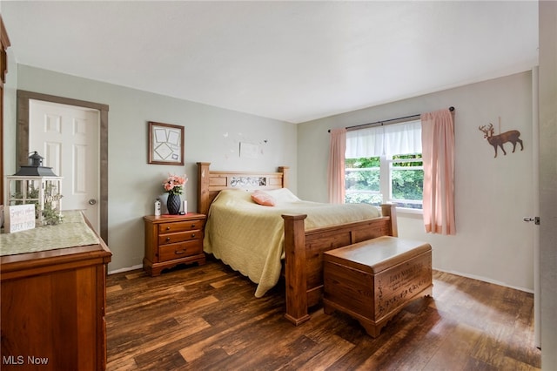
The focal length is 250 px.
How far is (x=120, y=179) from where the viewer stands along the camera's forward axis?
318cm

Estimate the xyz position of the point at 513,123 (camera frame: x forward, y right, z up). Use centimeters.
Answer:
(274, 259, 69)

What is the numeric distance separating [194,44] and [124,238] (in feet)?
8.25

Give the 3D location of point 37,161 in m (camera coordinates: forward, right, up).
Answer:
(1.66, -1.61, 0.16)

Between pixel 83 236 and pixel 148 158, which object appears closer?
pixel 83 236

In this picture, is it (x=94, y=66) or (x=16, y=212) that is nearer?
(x=16, y=212)

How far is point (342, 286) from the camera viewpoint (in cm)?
207

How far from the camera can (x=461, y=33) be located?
203 centimetres

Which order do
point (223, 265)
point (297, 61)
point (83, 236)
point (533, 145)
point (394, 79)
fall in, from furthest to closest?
point (223, 265) > point (394, 79) > point (297, 61) > point (533, 145) > point (83, 236)

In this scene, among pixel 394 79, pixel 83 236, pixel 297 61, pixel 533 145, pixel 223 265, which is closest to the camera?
pixel 83 236

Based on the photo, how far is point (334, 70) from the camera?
107 inches

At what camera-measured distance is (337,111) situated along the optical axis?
4.38 meters

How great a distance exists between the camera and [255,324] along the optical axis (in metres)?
2.04

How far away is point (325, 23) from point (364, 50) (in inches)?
22.9

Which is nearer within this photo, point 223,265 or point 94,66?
point 94,66

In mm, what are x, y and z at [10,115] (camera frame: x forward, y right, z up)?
(2268, -2450, 639)

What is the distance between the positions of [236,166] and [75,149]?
2150 mm

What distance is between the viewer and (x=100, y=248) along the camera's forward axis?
1.01 metres

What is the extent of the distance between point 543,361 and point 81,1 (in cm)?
295

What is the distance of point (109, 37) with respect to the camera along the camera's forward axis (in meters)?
2.09

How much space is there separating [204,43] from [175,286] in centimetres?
250

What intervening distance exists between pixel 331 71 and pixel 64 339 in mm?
2919

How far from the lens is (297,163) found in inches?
207
